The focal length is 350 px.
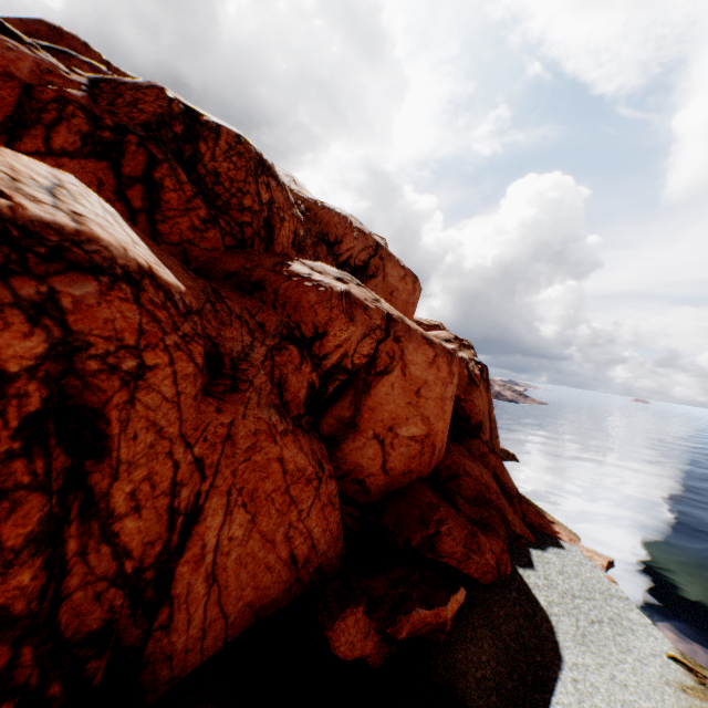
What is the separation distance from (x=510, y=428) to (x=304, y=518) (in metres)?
74.7

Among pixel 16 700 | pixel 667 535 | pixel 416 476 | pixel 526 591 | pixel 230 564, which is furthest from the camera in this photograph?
pixel 667 535

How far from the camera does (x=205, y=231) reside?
16.2m

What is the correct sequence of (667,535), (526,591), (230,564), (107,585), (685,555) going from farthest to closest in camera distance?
(667,535) → (685,555) → (526,591) → (230,564) → (107,585)

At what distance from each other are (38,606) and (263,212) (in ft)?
57.7

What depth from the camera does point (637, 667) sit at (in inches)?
587

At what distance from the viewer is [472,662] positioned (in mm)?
12516

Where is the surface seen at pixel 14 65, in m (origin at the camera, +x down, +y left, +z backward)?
(-10.28, 12.10, -12.63)

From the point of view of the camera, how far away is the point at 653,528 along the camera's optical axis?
32.8 metres

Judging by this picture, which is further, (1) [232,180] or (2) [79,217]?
(1) [232,180]

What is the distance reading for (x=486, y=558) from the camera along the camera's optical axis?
17875 mm

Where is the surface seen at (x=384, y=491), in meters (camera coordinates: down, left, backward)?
(8.15, -1.80, -20.95)

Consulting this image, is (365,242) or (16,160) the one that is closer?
(16,160)

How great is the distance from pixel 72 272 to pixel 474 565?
19.4 m

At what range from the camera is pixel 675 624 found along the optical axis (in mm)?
19562

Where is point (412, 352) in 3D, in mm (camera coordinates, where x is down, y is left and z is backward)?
(-103, -3615, -22031)

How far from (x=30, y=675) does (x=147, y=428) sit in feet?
14.7

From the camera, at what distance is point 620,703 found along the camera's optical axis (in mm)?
12914

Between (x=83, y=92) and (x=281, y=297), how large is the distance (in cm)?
1103

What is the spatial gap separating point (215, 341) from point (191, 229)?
694 centimetres

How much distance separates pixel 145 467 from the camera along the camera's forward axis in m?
8.34

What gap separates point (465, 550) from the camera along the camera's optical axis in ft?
57.9

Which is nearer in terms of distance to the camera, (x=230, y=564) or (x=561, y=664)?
(x=230, y=564)
